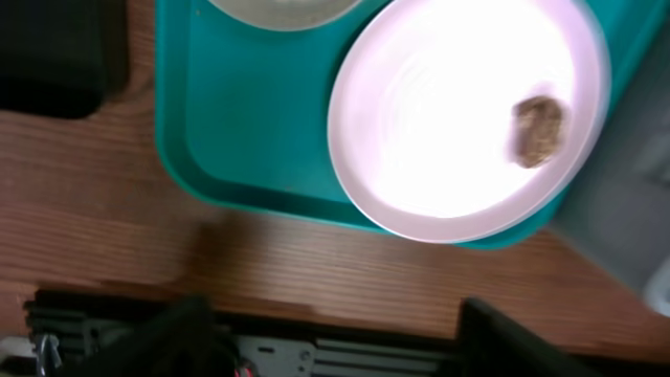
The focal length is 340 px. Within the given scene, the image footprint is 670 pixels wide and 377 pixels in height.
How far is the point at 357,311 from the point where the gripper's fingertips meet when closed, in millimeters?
251

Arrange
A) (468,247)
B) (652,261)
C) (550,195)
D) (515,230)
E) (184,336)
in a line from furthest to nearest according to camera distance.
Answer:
(468,247), (515,230), (550,195), (652,261), (184,336)

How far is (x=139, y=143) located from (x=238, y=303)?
0.165 metres

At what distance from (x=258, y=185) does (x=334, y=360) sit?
197mm

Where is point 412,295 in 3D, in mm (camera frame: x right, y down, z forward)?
(74, 102, 325)

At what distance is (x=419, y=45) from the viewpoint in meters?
0.222

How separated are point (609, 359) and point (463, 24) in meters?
0.398

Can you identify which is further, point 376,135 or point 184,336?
point 376,135

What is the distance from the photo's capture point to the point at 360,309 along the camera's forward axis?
0.329 m

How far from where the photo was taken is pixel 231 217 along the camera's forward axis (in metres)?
0.280

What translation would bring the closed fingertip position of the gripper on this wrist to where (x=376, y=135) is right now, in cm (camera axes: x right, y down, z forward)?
(3.0, -7.3, 15.4)

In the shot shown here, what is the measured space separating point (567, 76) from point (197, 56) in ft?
0.826

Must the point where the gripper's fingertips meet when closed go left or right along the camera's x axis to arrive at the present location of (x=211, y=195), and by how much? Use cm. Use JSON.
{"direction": "left", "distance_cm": 9.2}

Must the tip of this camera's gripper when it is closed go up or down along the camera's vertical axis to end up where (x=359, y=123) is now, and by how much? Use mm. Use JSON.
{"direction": "up", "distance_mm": 81}

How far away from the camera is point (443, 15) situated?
21.2 centimetres

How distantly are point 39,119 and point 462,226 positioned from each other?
12.85 inches

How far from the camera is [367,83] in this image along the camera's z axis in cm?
23.0

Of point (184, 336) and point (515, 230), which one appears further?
point (515, 230)

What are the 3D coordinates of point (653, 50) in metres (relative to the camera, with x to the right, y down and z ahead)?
(0.205, -0.090, 0.218)

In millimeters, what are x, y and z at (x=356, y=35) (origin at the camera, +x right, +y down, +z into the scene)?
(13, -101, 222)

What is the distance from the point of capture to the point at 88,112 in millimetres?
199

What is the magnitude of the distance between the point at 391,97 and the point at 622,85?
0.159 m

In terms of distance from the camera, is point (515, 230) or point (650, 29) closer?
point (650, 29)

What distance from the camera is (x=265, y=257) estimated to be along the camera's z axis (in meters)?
0.298

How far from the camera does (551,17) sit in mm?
211

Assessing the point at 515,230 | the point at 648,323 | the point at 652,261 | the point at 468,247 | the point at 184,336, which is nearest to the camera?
the point at 184,336

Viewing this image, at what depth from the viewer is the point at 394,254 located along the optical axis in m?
0.304
